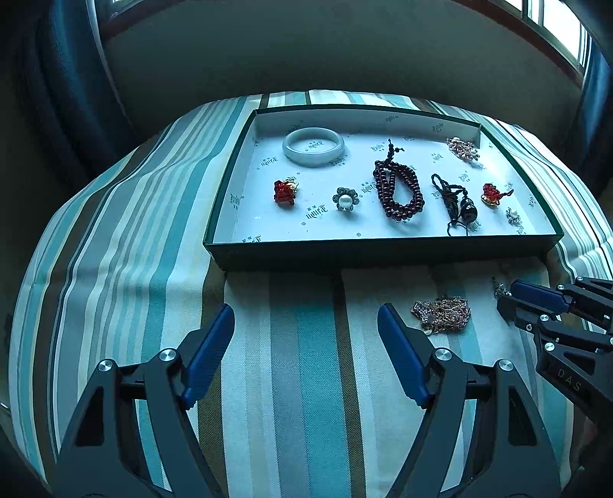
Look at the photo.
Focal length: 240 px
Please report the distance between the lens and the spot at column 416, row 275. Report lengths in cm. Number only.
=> 15.9
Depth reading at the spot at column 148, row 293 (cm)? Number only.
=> 15.7
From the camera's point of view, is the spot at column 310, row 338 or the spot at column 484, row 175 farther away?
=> spot at column 484, row 175
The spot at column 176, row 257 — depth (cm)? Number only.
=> 17.8
